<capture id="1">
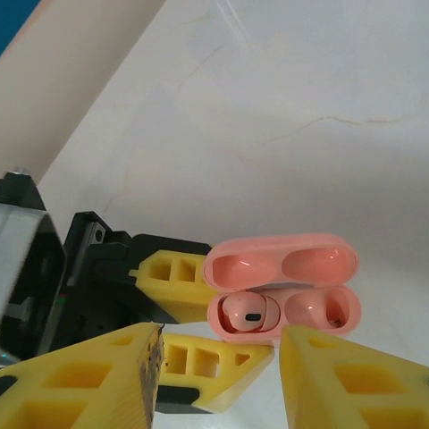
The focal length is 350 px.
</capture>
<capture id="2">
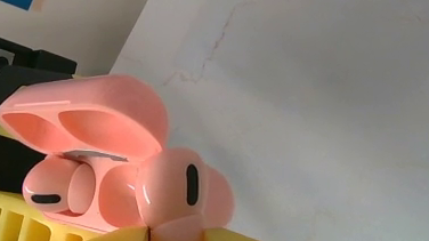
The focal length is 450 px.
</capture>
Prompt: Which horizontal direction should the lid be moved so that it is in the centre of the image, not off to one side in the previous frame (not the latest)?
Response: left

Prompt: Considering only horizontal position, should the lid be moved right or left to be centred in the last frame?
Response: right

